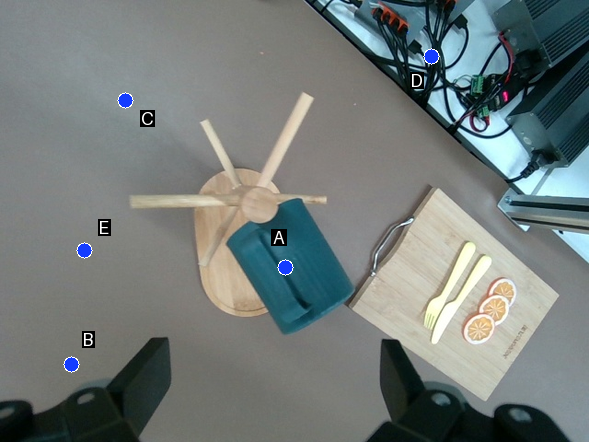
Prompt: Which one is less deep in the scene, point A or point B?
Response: point A

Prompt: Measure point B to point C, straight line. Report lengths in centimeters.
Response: 37.3

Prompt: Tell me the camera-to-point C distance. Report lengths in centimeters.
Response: 47.5

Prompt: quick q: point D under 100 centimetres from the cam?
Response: Yes

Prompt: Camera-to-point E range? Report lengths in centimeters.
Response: 48.4

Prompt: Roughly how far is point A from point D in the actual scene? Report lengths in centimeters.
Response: 45.3

